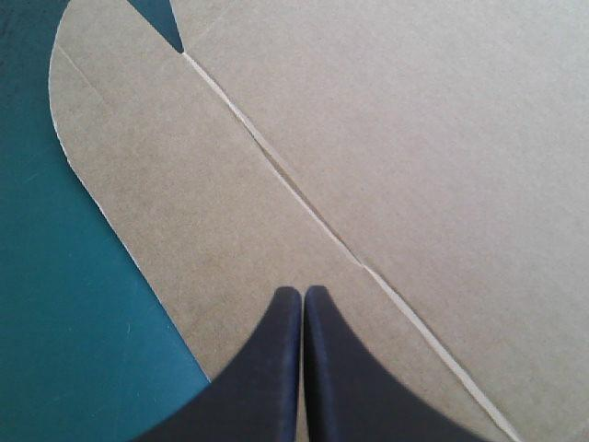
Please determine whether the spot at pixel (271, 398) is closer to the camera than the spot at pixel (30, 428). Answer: yes
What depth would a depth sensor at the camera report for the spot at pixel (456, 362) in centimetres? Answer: 21.9 cm
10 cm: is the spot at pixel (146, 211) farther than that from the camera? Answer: yes
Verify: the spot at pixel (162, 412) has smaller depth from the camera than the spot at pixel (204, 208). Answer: yes
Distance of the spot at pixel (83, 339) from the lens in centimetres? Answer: 24.4 cm
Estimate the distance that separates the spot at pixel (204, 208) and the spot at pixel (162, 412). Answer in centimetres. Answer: 10.9 cm
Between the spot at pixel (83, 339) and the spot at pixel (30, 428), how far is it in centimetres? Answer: 4.7 cm
